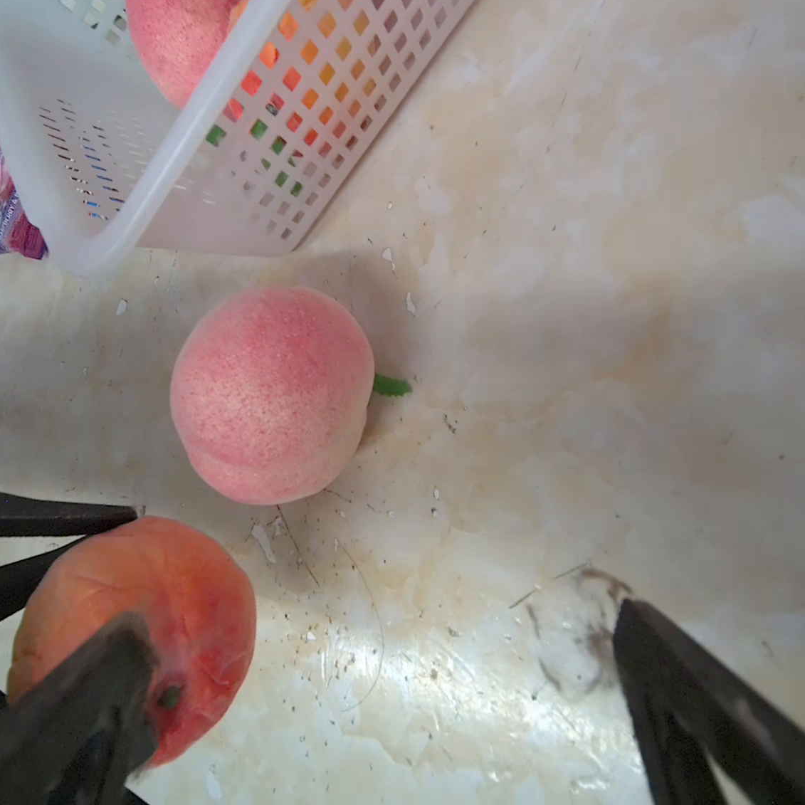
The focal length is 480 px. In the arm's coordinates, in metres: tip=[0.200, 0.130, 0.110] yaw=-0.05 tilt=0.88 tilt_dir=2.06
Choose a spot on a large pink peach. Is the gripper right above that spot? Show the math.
Large pink peach: pixel (270, 388)
Where the gripper would land: (526, 574)
Error right in the image ≈ -0.061 m
Error up in the image ≈ 0.058 m
Image right, in the arm's axes = (cos(yaw), sin(yaw)) = (cos(-0.05), sin(-0.05)) = (0.999, -0.050)
Image up, in the arm's axes = (-sin(yaw), cos(yaw)) = (0.050, 0.999)
Move = error right × image right + error up × image up = -0.061 × (0.999, -0.050) + 0.058 × (0.050, 0.999) = (-0.058, 0.061) m
Target = tip + move = (0.200, 0.130) + (-0.058, 0.061) = (0.142, 0.191) m
Length of the move = √((-0.058)² + 0.061²) = 0.084 m
Lined up (within 0.02 m)? 0.084 ≥ 0.02, so no
